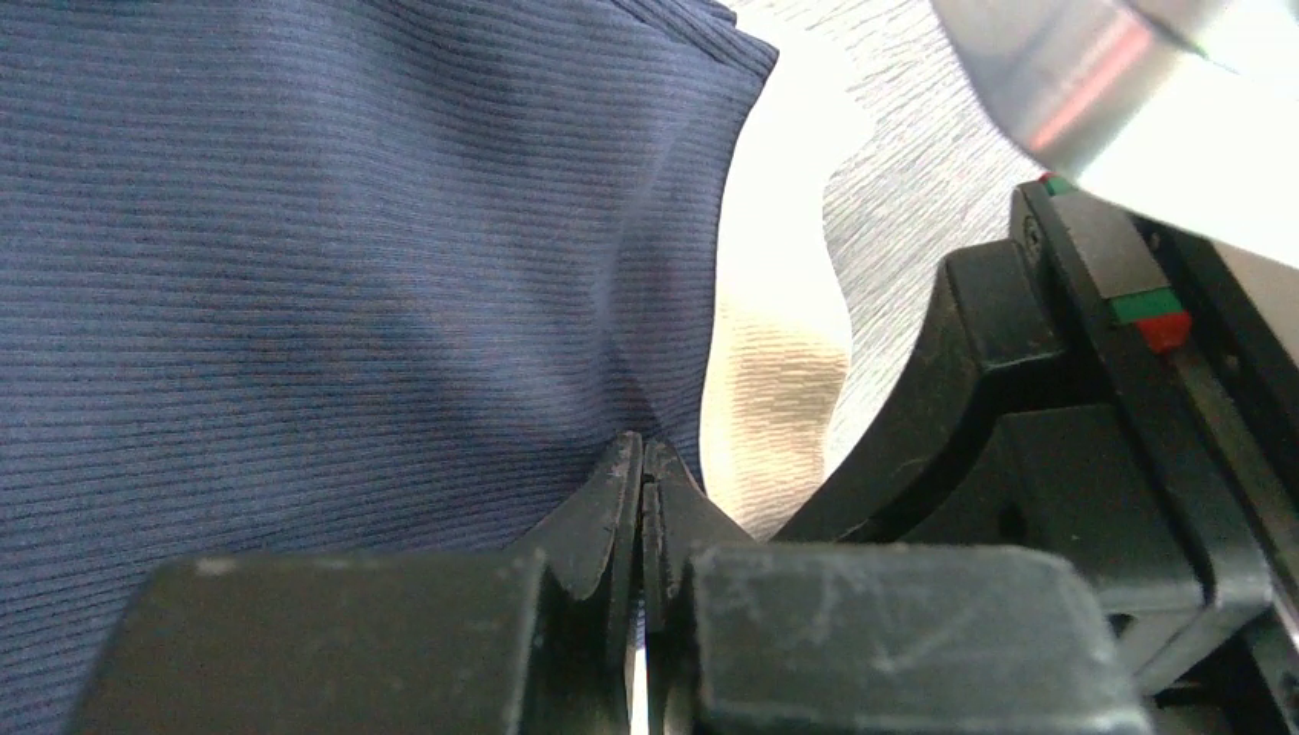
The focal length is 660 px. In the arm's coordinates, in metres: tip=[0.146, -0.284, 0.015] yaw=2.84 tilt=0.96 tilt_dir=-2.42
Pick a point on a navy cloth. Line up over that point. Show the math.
Navy cloth: pixel (359, 205)
Going straight down, the gripper lands at: (638, 450)
Error right in the picture ≈ -0.059 m
Error up in the picture ≈ 0.048 m
Picture right, in the arm's axes = (cos(yaw), sin(yaw)) = (cos(2.84), sin(2.84)) = (-0.955, 0.297)
Picture up, in the arm's axes = (-sin(yaw), cos(yaw)) = (-0.297, -0.955)
Move = error right * picture right + error up * picture up = -0.059 * (-0.955, 0.297) + 0.048 * (-0.297, -0.955) = (0.042, -0.063) m
New position = tip + move = (0.146, -0.284) + (0.042, -0.063) = (0.188, -0.347) m
Length of the move = sqrt(0.042^2 + (-0.063)^2) = 0.076 m
Lined up before moving (within 0.02 m)? 0.076 >= 0.02, so no
